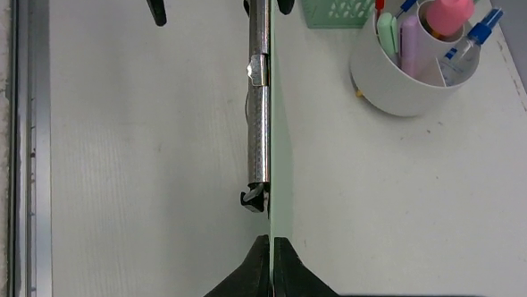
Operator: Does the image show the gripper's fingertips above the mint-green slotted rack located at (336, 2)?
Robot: no
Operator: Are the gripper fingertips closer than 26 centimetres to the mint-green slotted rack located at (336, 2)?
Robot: no
